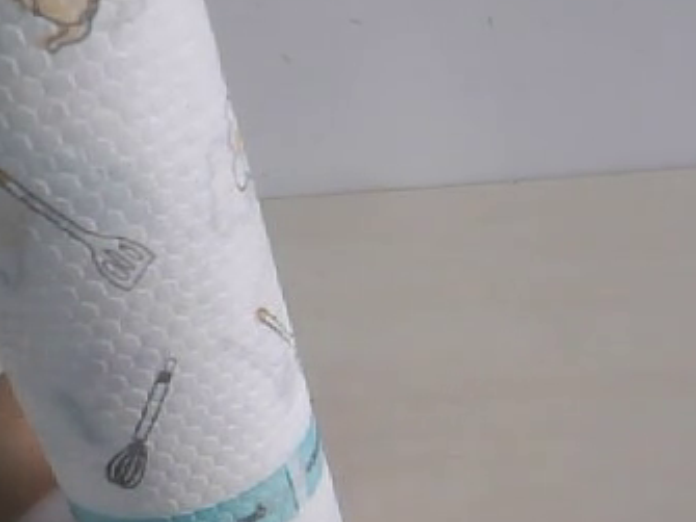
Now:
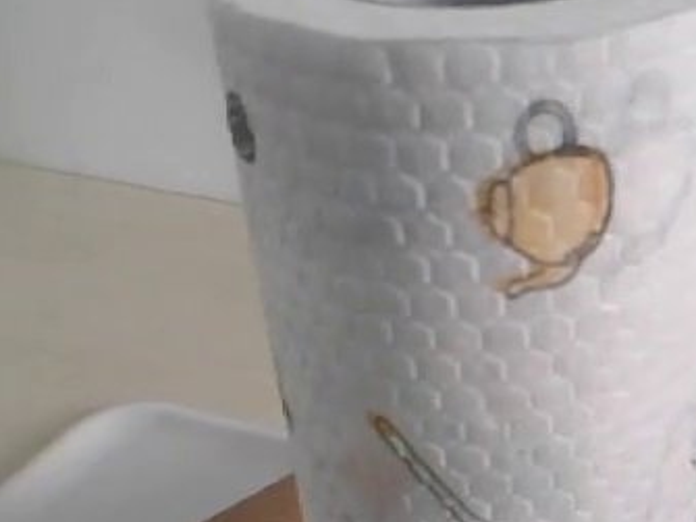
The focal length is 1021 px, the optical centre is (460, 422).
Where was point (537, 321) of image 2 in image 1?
[76, 68]
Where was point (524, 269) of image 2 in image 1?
[54, 30]
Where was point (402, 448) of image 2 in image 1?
[16, 189]
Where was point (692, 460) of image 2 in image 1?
[238, 186]
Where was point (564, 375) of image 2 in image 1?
[109, 108]
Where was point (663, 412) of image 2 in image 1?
[195, 137]
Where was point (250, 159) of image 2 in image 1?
out of view
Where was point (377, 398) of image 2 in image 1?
out of view
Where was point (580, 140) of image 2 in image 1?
out of view
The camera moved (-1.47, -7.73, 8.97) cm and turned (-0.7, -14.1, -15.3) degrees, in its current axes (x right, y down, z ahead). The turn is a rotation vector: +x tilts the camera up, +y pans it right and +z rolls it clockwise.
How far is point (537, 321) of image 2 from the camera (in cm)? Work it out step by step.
Match in image 1: (76, 68)
Lens distortion: small
Without the rotation = (76, 68) rotated by (0.7, 14.1, 15.3) degrees = (441, 19)
Disparity in y = 19 - 321 = -302 px
Pixels from centre = 19 - 422 = -403 px
Depth = (focal length × move down - pixels from centre × move ahead) / disparity = (1021 × (-7.73) - (-403) × 8.97) / (-302) = (-7892.33 - (-3614.91)) / (-302) = -4277.42 / (-302) = 14.2 cm
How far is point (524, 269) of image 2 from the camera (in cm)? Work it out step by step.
Match in image 1: (54, 30)
Lens distortion: small
Without the rotation = (54, 30) rotated by (0.7, 14.1, 15.3) degrees = (431, -21)
Disparity in y = -21 - 269 = -290 px
Pixels from centre = -21 - 422 = -443 px
Depth = (focal length × move down - pixels from centre × move ahead) / disparity = (1021 × (-7.73) - (-443) × 8.97) / (-290) = (-7892.33 - (-3973.71)) / (-290) = -3918.62 / (-290) = 13.5 cm
